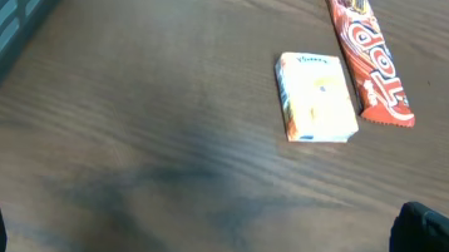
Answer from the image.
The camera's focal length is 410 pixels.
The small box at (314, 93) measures 2.3 in across.
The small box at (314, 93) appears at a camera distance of 13.2 in.
